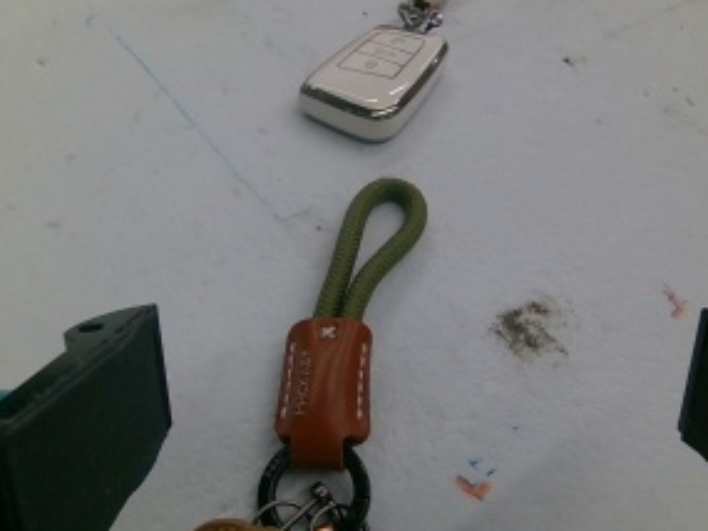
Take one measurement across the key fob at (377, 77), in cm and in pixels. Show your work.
True size ≈ 3.9 cm
Endpoints: (340, 50), (417, 108)
Size in the image = sqrt((417 - 340)^2 + (108 - 50)^2) = 96 px
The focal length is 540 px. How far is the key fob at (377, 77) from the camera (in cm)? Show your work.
Distance = focal length * true size / size in the image = 540 * 3.9 / 96 = 21.9 cm
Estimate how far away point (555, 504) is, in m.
0.14
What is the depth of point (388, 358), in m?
0.15
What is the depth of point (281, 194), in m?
0.19
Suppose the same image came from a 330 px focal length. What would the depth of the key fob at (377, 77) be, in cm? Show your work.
Distance = focal length * true size / size in the image = 330 * 3.9 / 96 = 13.4 cm
